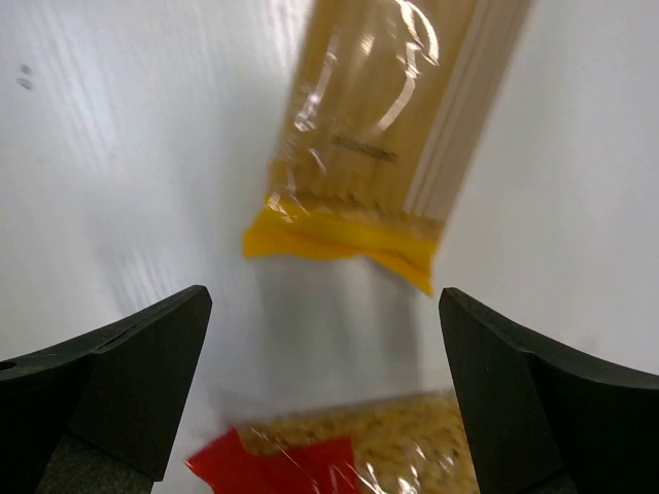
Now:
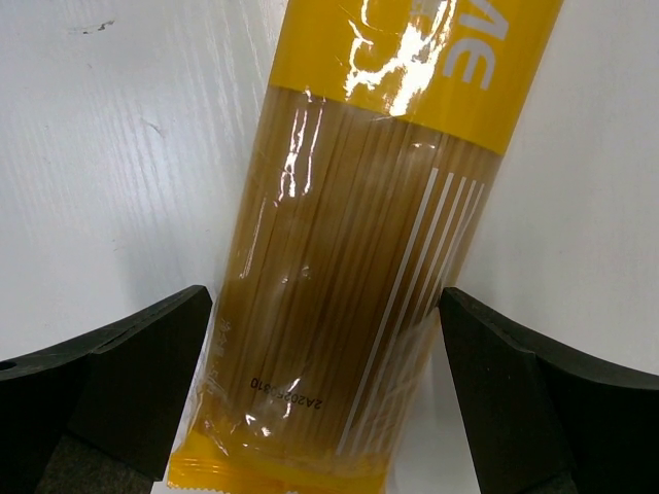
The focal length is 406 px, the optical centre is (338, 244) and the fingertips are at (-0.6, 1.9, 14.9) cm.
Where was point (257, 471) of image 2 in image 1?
[328, 233]
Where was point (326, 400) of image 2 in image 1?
[400, 154]
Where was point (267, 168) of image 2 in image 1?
out of view
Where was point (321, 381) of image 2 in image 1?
[397, 133]
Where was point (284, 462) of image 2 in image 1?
[354, 221]
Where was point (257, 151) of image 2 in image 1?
out of view
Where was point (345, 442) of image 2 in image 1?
[412, 199]
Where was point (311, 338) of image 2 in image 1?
[391, 89]
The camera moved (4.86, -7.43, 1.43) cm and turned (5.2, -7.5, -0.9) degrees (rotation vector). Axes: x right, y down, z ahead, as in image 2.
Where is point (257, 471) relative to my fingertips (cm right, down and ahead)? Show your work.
Same point in image 1: (328, 233)
Lens distortion: small
Without the rotation = (328, 233) rotated by (-5.2, 7.5, 0.9) degrees = (381, 270)
Parallax in y = 270 − 471 = -201 px
Pixels from centre = 270 − 244 = 26 px
Depth = (focal length × move down − pixels from centre × move ahead) ÷ parallax = (406 × (-7.43) − 26 × 1.43) ÷ (-201) = (-3016.58 − 37.18) ÷ (-201) = -3053.76 ÷ (-201) = 15.2 cm
Right of the camera = (x − centre x) × depth ÷ focal length = (257 − 338) × 15.2 ÷ 406 = -3.0 cm
Down from the camera = (y − centre y) × depth ÷ focal length = (471 − 244) × 15.2 ÷ 406 = 8.5 cm
From the fingertips = (right, down, depth) − fingertips = (-3.0, 8.5, 15.2) − (-0.6, 1.9, 14.9) = (-2.4, 6.6, 0.3) cm
Is that point where the fingertips would close? no
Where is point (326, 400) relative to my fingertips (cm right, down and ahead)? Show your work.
Same point in image 1: (400, 154)
Lens distortion: small
Without the rotation = (400, 154) rotated by (-5.2, 7.5, 0.9) degrees = (456, 191)
Parallax in y = 191 − 400 = -209 px
Pixels from centre = 191 − 244 = -53 px
Depth = (focal length × move down − pixels from centre × move ahead) ÷ parallax = (406 × (-7.43) − (-53) × 1.43) ÷ (-209) = (-3016.58 − (-75.79)) ÷ (-209) = -2940.79 ÷ (-209) = 14.1 cm
Right of the camera = (x − centre x) × depth ÷ focal length = (326 − 338) × 14.1 ÷ 406 = -0.4 cm
Down from the camera = (y − centre y) × depth ÷ focal length = (400 − 244) × 14.1 ÷ 406 = 5.4 cm
From the fingertips = (right, down, depth) − fingertips = (-0.4, 5.4, 14.1) − (-0.6, 1.9, 14.9) = (0.2, 3.5, -0.8) cm
Is that point where the fingertips would close? maybe
